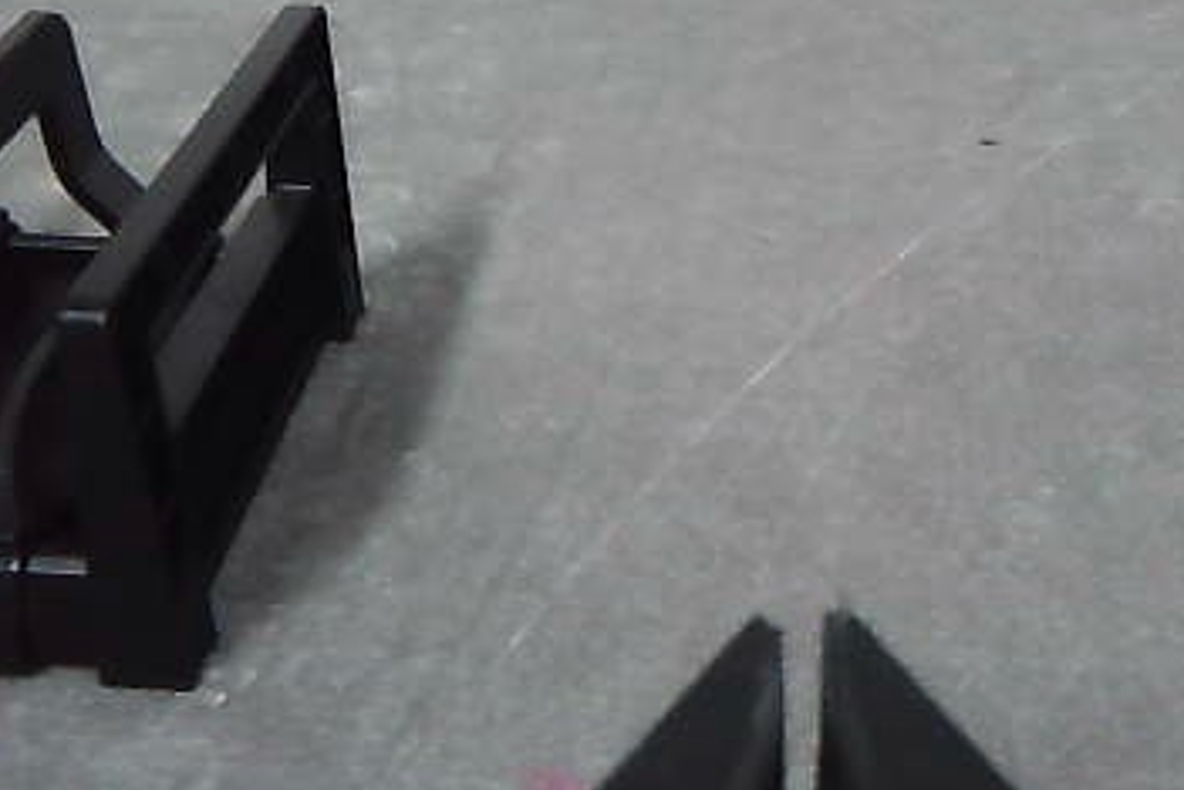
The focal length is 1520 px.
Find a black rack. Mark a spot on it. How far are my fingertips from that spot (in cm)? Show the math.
Where the fingertips would meet: pixel (808, 668), depth ≈ 12.3 cm
Black rack: pixel (8, 511), depth ≈ 26.3 cm
Ahead = object depth - fingertip depth = 26.3 - 12.3 = 14.0 cm
Right of the fingertips ≈ -13.6 cm
Down from the fingertips ≈ 0.6 cm
Distance = sqrt(ahead^2 + right^2 + down^2) = sqrt(14.0^2 + (-13.6)^2 + 0.6^2) = 19.5 cm
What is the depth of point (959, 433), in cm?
33.9
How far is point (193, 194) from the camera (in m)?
0.259
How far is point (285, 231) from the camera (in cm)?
31.5
